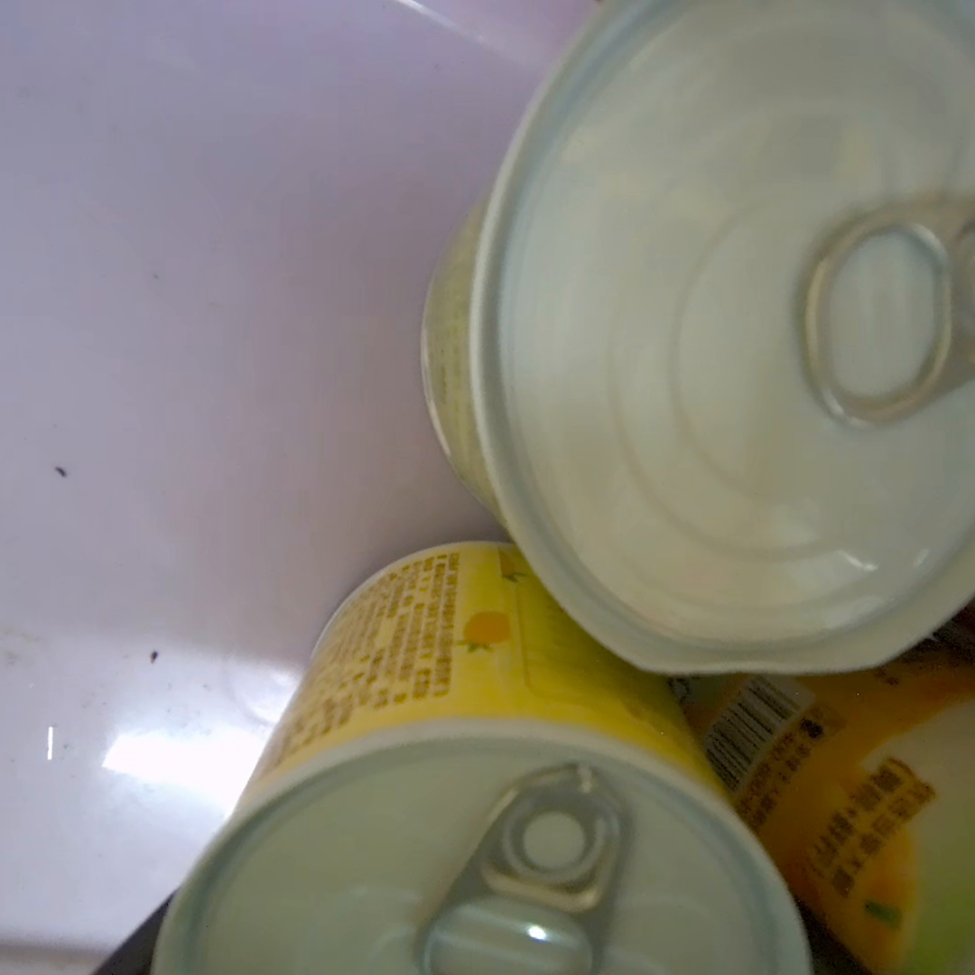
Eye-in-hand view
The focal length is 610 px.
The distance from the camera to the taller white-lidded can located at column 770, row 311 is sixty-four millimetres.
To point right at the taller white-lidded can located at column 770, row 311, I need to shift thirty-one millimetres to the right and seventy-nine millimetres up.
